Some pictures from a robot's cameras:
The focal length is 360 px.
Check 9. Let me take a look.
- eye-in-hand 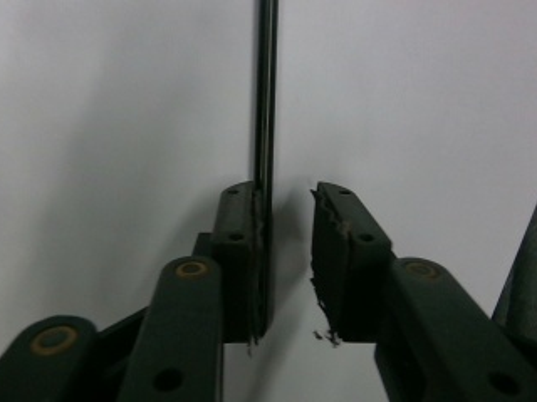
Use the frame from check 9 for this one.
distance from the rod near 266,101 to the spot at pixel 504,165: 79 mm
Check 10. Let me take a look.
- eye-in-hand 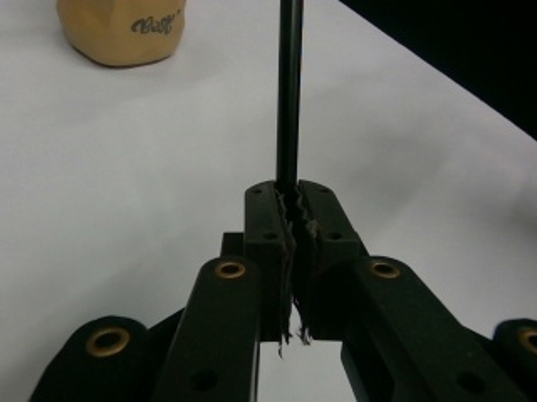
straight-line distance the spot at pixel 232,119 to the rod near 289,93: 161 mm
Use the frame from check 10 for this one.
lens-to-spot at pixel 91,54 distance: 230 mm
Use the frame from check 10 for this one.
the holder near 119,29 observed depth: 219 mm
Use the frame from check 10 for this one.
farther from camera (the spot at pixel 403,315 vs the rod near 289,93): the rod near 289,93
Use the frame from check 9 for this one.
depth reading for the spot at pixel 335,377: 120 mm
